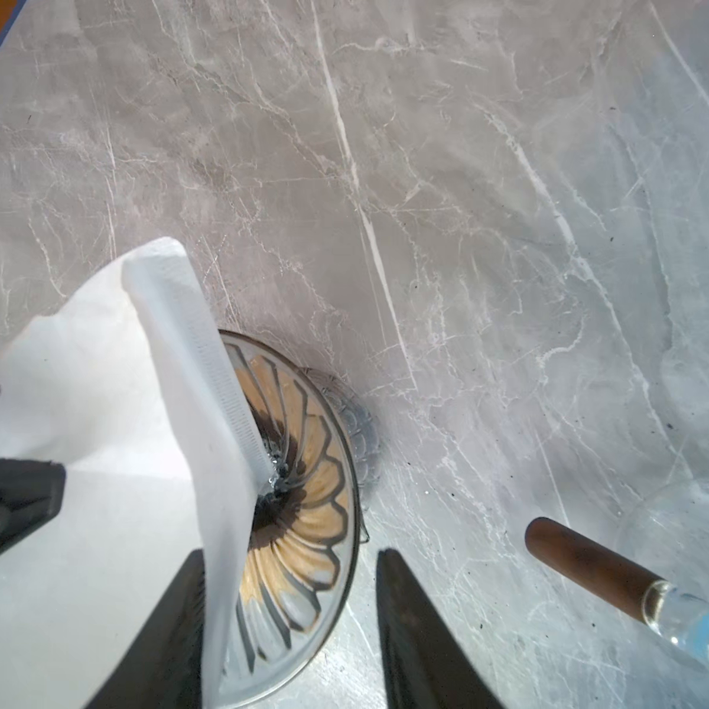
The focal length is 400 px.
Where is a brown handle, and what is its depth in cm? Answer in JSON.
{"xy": [600, 569], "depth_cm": 18.5}
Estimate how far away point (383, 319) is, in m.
0.290
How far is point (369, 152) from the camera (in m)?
0.310
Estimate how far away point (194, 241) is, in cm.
32.7
